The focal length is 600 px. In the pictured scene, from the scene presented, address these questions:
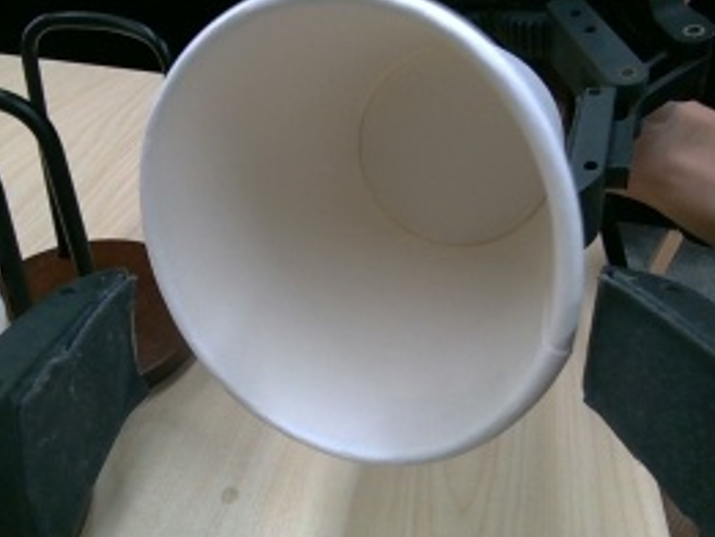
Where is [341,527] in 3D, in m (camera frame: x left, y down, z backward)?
(0.006, 0.089, -0.206)

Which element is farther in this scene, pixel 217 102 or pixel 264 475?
pixel 264 475

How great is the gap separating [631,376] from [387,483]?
0.516 feet

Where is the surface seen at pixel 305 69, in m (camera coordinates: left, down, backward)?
(0.010, -0.039, -0.116)

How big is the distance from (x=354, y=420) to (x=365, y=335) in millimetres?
22

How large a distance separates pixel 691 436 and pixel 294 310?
3.31 inches

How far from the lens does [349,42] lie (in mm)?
112

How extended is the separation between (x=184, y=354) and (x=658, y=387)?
0.21 m

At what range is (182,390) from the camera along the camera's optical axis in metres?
0.24

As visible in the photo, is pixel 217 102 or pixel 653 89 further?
pixel 653 89

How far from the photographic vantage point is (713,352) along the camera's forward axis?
6.6cm

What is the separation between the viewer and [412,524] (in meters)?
0.21

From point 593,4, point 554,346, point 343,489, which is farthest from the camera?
point 343,489

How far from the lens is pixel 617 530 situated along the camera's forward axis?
0.22 metres

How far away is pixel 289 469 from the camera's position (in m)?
0.22

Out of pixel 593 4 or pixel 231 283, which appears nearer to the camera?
pixel 231 283

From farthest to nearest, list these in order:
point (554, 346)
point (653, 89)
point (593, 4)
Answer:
point (593, 4) → point (653, 89) → point (554, 346)

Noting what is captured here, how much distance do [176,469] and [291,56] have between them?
0.540ft

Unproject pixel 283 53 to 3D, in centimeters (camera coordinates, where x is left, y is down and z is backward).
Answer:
(1.4, -4.0, -10.8)

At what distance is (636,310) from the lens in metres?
0.08

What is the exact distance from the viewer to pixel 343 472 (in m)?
0.22

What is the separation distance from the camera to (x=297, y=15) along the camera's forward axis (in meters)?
0.10
